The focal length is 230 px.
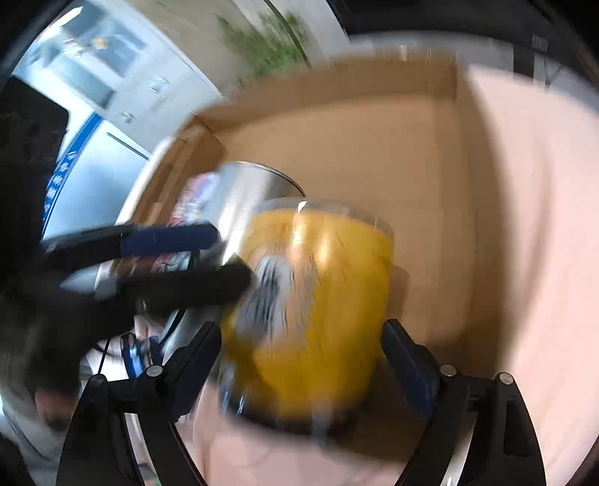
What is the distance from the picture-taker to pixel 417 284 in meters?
0.187

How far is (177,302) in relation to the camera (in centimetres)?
12.1

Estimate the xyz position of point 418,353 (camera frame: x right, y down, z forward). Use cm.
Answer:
(5.2, 4.2, 8.2)

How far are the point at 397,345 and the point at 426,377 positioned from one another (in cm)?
2.7

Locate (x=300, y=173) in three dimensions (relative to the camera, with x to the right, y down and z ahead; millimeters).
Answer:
(6, -111, 295)

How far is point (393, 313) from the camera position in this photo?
189 millimetres

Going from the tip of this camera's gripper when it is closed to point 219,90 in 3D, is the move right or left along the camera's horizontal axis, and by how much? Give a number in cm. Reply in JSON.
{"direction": "left", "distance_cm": 28.2}

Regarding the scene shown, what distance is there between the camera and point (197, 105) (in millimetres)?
656

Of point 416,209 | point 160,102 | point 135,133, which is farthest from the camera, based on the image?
point 135,133

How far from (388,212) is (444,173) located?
0.084m

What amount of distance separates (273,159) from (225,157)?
0.132 metres

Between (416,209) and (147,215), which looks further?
(147,215)

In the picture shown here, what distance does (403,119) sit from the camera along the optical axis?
0.249m

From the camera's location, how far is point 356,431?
0.161 meters

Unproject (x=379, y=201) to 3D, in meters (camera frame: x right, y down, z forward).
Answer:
(0.089, -0.058, 0.231)

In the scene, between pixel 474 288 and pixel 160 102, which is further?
pixel 160 102

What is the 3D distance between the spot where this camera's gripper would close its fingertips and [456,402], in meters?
0.095

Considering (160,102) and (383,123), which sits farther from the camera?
(160,102)

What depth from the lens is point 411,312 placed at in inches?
7.16

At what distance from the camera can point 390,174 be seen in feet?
0.769

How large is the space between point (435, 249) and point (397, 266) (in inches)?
1.67

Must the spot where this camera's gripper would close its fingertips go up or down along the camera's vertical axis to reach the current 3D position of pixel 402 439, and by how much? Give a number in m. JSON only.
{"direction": "down", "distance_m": 0.128}

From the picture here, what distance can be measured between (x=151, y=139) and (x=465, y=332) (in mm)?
1321

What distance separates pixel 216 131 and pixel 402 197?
1.433ft

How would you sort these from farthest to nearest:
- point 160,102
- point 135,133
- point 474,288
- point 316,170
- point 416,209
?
point 135,133
point 160,102
point 316,170
point 416,209
point 474,288

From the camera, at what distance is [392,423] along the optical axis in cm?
15.1

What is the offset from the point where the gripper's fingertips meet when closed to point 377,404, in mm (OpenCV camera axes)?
(71, 95, 34)
